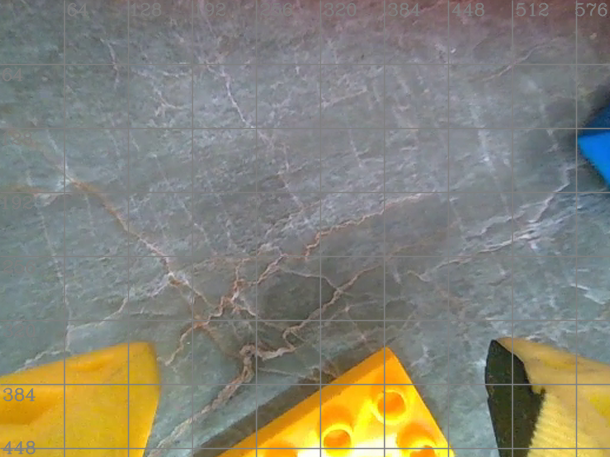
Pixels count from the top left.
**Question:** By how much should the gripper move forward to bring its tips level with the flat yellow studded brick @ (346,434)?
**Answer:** 0.4 in

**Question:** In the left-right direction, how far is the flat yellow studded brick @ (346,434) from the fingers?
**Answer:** right by 0.3 in

